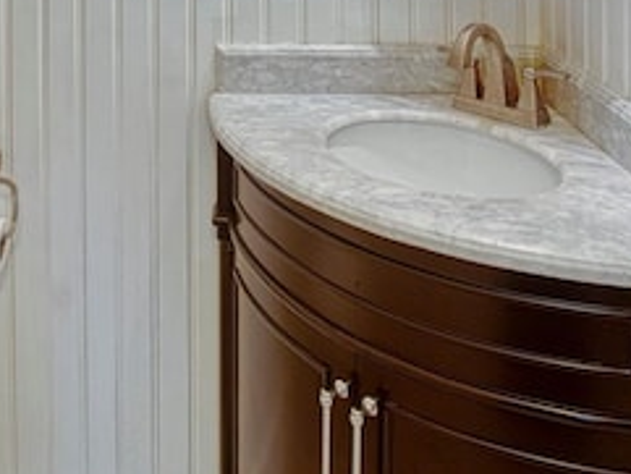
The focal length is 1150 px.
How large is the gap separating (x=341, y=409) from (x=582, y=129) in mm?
651

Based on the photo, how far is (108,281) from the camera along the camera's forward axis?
2.14 m

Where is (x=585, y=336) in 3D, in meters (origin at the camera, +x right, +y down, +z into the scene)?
(0.29, 0.11, 1.31)

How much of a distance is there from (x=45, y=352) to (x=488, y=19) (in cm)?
103

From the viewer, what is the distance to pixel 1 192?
2.09 metres

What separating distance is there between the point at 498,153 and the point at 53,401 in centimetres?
94

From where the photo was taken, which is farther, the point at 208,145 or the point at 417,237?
the point at 208,145

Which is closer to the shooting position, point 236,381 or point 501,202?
point 501,202

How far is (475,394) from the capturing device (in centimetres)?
139

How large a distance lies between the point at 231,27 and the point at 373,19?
0.85 ft

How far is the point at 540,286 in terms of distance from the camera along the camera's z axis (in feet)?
4.34

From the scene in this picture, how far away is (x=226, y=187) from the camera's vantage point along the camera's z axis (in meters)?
2.09

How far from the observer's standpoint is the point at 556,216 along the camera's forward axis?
1448 millimetres

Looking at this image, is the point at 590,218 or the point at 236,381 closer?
the point at 590,218

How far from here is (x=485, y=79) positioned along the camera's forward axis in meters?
2.01

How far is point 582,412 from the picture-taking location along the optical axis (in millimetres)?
1320

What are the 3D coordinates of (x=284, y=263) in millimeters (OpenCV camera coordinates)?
(-48, 38, 1701)

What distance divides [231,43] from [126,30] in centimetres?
19

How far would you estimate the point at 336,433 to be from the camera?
160 cm

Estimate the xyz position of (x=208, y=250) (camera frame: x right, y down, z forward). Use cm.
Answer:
(-20, 2, 215)

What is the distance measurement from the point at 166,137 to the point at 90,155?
14 cm
